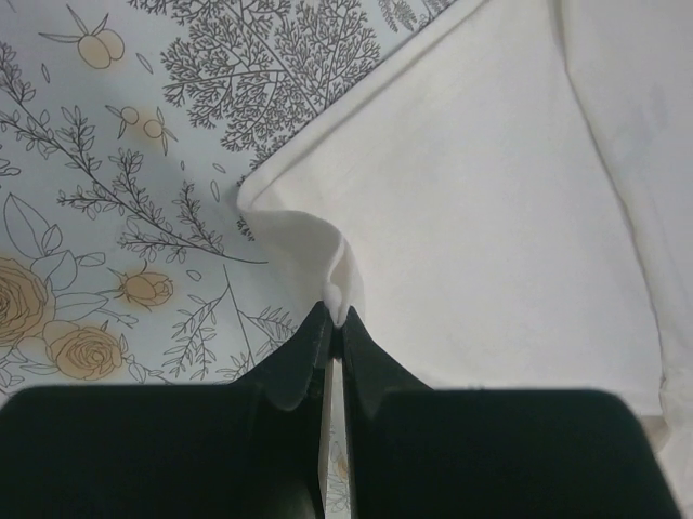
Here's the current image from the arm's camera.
Input: Where along the depth axis is the surface at [267, 195], counting from the camera? In centimeters, please. Number only.
Output: 18.2
Input: Distance, the surface at [40, 328] to the surface at [267, 195]? In centimeters, please. Number only.
Output: 10.9
Input: The surface at [308, 372] — depth? In centimeters, please. Number only.
Output: 8.5
Input: Depth reading at the surface at [204, 217]? In centimeters, please. Number only.
Output: 18.0
Input: From where this photo was taken, how far away is the surface at [40, 328]? In centimeters, please. Number only.
Output: 17.4
